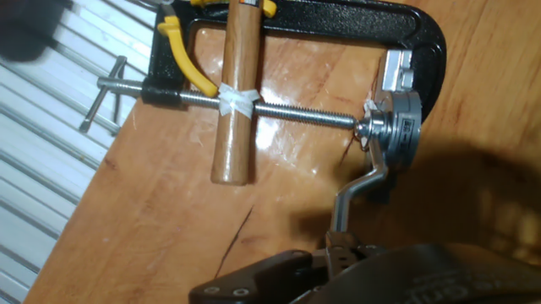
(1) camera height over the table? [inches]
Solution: It's 16.1 in up.
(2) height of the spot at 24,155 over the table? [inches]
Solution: Its height is 0.0 in.
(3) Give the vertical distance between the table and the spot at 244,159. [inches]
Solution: It's 1.9 in up.
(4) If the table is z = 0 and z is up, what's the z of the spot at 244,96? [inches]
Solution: Its height is 2.0 in.
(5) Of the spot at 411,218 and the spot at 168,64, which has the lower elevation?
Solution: The spot at 411,218 is lower.
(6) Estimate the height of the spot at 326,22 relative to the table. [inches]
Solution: It's 0.6 in up.
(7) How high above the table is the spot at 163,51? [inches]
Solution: Its height is 0.9 in.
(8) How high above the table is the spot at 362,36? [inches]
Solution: It's 0.6 in up.
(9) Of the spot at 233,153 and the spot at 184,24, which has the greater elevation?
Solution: It's the spot at 233,153.
